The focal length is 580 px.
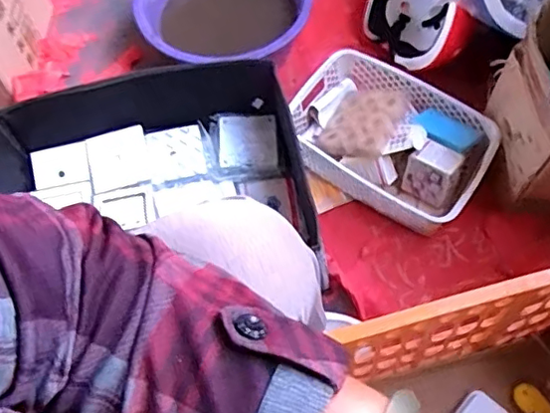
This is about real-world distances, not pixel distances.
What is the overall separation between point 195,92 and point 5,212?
0.567 metres

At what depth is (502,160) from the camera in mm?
800

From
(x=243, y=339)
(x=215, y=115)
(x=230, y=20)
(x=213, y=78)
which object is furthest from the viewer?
(x=230, y=20)

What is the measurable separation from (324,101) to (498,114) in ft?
0.870

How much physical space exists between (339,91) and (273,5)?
0.823 feet

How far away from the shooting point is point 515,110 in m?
0.803

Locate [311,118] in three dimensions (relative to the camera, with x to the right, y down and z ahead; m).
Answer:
(0.061, -0.141, 0.936)

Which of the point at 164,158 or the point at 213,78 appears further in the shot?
the point at 164,158

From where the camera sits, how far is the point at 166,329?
0.958 feet

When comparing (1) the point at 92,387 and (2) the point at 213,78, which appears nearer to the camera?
(1) the point at 92,387

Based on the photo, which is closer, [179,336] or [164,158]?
[179,336]

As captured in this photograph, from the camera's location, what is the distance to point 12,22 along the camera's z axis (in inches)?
40.37

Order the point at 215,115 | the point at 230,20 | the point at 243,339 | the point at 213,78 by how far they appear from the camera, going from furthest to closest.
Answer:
the point at 230,20 > the point at 215,115 > the point at 213,78 > the point at 243,339

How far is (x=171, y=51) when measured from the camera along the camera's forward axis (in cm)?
97.4

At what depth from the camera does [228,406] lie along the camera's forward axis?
27.9 cm

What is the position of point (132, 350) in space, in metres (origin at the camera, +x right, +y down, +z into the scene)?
(-0.070, 0.072, 0.290)

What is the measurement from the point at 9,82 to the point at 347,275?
2.184 ft

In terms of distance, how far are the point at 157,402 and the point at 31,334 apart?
2.67 inches

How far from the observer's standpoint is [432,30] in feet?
3.314

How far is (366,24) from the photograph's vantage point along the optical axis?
1.044m

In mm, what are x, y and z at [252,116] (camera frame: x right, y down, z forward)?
(-33, -137, 895)

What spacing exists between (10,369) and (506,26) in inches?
31.88

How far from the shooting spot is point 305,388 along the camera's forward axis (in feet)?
0.906
